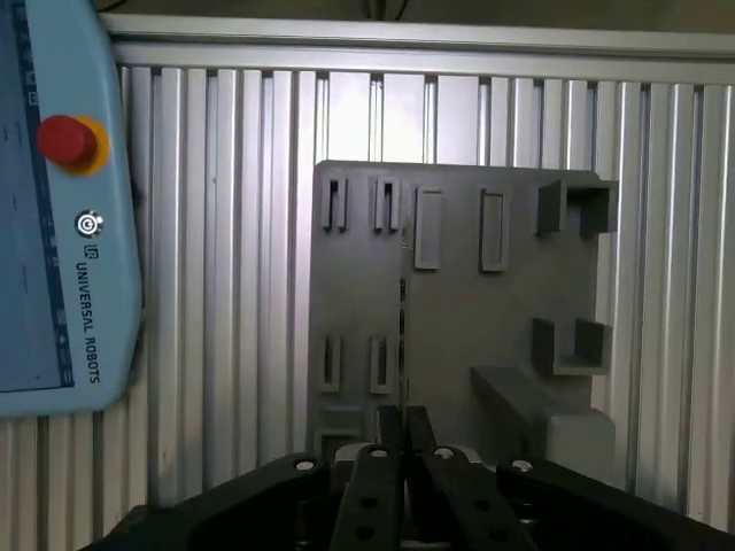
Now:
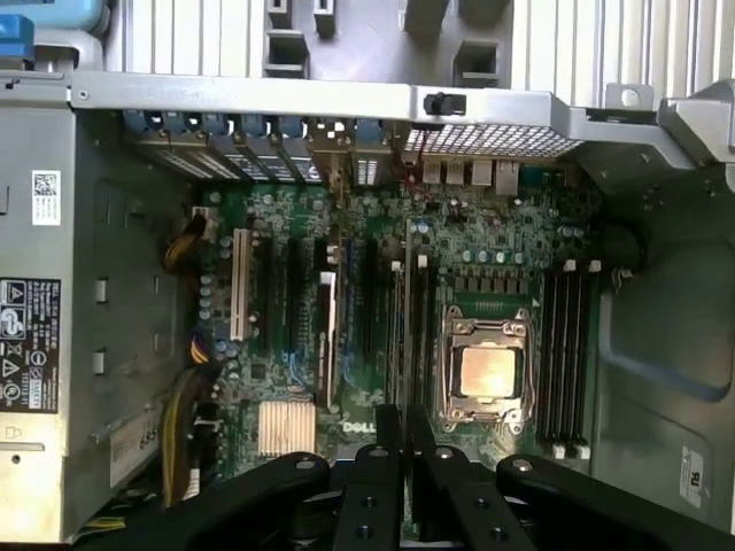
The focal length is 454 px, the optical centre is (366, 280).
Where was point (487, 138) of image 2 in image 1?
out of view
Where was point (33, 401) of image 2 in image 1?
out of view
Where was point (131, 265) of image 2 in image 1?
out of view
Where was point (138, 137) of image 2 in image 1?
out of view
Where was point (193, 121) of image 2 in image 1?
out of view
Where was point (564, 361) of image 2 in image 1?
out of view
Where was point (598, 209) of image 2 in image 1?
out of view
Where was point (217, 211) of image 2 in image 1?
out of view
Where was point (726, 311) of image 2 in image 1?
out of view
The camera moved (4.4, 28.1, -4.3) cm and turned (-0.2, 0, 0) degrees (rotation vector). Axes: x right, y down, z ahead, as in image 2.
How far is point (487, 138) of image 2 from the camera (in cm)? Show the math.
In image 1: out of view, so can't triangulate
Depth ≈ 28.7 cm
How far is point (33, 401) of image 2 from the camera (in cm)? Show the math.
In image 1: out of view, so can't triangulate
Depth ≈ 21.3 cm
